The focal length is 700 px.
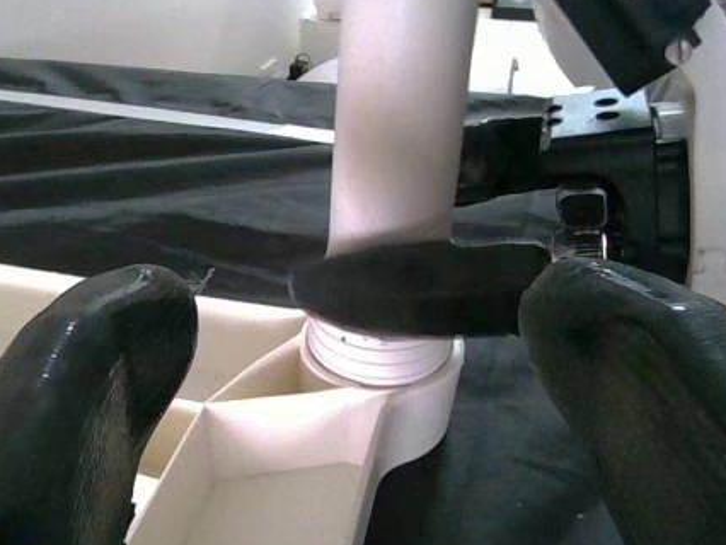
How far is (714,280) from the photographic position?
6.61 inches

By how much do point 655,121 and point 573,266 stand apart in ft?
0.31

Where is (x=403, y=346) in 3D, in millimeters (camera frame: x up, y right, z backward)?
(-24, 12, -224)

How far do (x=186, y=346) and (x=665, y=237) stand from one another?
0.12m

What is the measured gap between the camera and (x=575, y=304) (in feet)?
0.29

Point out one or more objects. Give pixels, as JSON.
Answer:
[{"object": "socket", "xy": [421, 426]}]

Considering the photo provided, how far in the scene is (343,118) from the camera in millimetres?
194

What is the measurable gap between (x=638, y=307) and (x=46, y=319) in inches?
2.58

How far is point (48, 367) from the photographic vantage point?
0.07m

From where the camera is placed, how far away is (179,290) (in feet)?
0.30

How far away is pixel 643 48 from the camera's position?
0.15m

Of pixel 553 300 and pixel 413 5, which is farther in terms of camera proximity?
pixel 413 5

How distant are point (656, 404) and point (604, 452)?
0.01 meters

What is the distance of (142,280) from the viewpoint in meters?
0.09

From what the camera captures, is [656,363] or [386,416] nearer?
[656,363]

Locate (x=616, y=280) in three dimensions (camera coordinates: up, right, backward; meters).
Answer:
(-0.001, 0.030, -0.085)

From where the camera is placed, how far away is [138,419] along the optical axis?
0.273 ft

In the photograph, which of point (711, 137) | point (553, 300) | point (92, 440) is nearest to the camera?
point (92, 440)
